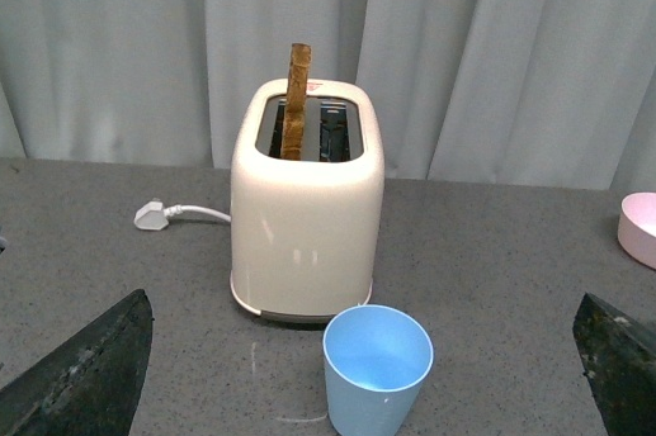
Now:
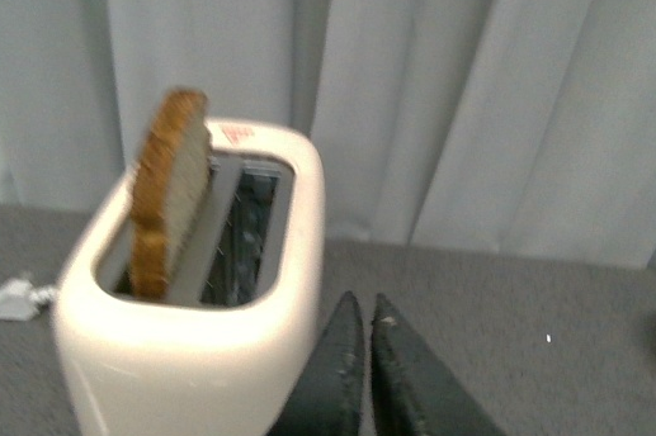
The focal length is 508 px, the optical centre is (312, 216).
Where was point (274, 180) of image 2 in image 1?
[343, 111]
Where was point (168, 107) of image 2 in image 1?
[297, 49]
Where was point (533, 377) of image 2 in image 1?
[525, 254]
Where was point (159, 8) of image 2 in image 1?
[244, 5]
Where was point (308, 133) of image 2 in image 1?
hidden
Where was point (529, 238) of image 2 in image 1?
[518, 170]
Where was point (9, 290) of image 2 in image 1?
[149, 207]
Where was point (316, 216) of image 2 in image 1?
[376, 126]
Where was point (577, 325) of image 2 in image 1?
[557, 224]
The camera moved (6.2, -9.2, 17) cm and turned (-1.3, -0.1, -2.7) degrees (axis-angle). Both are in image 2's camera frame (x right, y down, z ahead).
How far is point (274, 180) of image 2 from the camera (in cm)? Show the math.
In image 1: (343, 111)
Lens distortion: small
Without the rotation = (343, 111) rotated by (1.3, 0.1, 2.7) degrees = (349, 101)
Shift in y = 101 − 180 = -79 px
Pixels from centre = 101 − 216 = -115 px
Depth = (focal length × move down − pixels from centre × move ahead) ÷ shift = (508 × (-9.2) − (-115) × 17) ÷ (-79) = (-4673.6 − (-1955)) ÷ (-79) = -2718.6 ÷ (-79) = 34.4 cm
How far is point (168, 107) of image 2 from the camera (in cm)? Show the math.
In image 1: (297, 49)
Lens distortion: small
Without the rotation = (297, 49) rotated by (1.3, 0.1, 2.7) degrees = (306, 36)
Shift in x = 306 − 168 = 138 px
Pixels from centre = 306 − 312 = -6 px
Depth = (focal length × move right − pixels from centre × move ahead) ÷ shift = (508 × 6.2 − (-6) × 17) ÷ 138 = (3149.6 − (-102)) ÷ 138 = 3251.6 ÷ 138 = 23.6 cm
